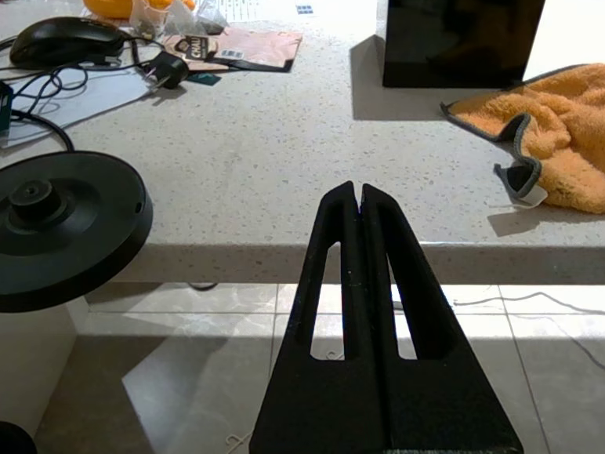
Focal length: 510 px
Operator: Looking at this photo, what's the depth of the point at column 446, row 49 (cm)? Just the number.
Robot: 44.4
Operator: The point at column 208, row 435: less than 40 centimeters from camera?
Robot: no
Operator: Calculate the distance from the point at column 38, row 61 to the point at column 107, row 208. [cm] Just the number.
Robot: 28.0
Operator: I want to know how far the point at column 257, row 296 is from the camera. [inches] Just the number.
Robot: 51.8
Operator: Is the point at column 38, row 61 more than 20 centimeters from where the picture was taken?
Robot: yes
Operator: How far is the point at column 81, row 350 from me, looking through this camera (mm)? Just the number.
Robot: 1253
